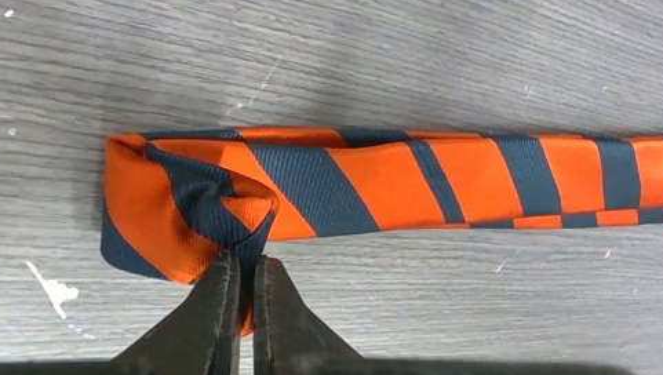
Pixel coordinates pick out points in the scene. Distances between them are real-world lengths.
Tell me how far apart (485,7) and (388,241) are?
91mm

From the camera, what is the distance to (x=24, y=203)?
15.5 cm

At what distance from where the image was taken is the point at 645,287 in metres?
0.36

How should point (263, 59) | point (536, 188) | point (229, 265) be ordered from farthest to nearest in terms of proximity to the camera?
point (536, 188)
point (263, 59)
point (229, 265)

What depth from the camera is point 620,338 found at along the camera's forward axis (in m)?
0.37

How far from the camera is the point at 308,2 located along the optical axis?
17.6cm

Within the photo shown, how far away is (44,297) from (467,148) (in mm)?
155

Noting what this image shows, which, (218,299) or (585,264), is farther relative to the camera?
(585,264)

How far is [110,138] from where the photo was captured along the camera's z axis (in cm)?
16.0

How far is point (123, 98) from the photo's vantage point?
0.519ft

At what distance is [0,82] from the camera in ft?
0.46

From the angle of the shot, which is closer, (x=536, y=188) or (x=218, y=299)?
(x=218, y=299)

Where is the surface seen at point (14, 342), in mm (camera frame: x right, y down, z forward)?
(-97, 48, 170)

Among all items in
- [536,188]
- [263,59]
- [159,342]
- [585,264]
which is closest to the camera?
[159,342]

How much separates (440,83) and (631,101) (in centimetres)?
11.1

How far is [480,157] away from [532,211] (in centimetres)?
4.4

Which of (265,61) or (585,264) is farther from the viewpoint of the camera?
(585,264)

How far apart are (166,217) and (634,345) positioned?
33.4 cm

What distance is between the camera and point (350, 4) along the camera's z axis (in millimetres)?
184

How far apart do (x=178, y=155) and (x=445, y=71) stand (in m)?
0.10

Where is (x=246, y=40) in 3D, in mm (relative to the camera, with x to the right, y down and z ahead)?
(-25, -42, 170)

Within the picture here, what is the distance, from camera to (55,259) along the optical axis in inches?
6.57

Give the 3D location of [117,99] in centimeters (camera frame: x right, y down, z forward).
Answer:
(-5.9, -2.4, 15.7)
